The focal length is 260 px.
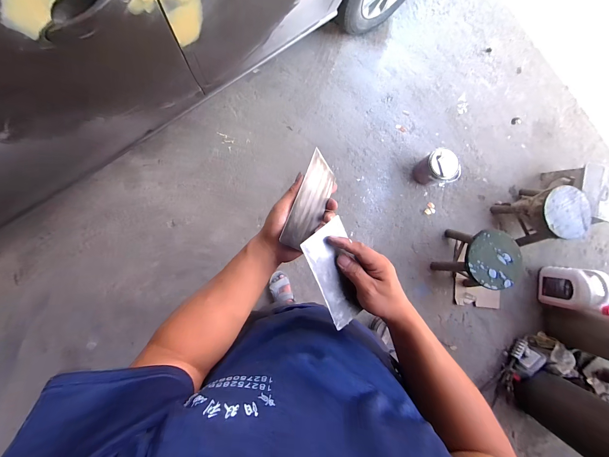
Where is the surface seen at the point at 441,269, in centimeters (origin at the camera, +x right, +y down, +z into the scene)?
(74.5, 22.3, 140.2)

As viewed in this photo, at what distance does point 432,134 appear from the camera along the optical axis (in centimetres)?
147.2

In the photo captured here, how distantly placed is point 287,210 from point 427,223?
4.253 ft

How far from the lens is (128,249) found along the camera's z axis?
4.169 feet

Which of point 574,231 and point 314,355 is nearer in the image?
point 314,355

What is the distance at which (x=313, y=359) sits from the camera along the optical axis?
1.032 feet

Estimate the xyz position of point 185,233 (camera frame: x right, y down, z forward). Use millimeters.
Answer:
(-605, 25, 1309)

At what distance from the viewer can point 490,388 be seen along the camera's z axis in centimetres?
146.0

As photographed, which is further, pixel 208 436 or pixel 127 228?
pixel 127 228

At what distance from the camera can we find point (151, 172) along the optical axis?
1.300m

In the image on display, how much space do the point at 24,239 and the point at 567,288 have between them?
266.4cm

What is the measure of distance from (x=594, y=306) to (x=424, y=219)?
0.865 m

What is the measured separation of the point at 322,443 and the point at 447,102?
5.900 feet

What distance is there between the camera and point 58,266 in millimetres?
1222

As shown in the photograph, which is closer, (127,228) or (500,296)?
(127,228)

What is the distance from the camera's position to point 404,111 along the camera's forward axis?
148.1 centimetres

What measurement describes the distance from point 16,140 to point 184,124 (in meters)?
0.727

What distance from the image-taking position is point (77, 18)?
1.709 feet

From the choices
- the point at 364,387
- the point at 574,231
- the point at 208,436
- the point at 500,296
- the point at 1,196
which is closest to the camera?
the point at 208,436

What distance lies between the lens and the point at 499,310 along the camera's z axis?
4.683ft

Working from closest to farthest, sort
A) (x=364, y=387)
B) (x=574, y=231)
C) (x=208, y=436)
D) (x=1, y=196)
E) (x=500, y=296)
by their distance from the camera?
(x=208, y=436) < (x=364, y=387) < (x=1, y=196) < (x=574, y=231) < (x=500, y=296)

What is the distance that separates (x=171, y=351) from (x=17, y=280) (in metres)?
1.446

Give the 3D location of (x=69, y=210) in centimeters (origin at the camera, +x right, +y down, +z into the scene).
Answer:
(-111.1, -8.5, 121.8)
